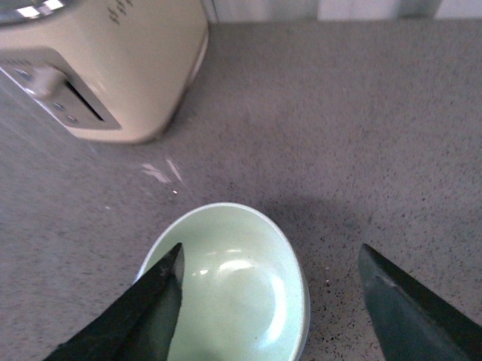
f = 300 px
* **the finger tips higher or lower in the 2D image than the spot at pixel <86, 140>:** lower
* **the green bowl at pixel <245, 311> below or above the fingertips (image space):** below
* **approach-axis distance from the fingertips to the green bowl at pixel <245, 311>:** 8.2 cm
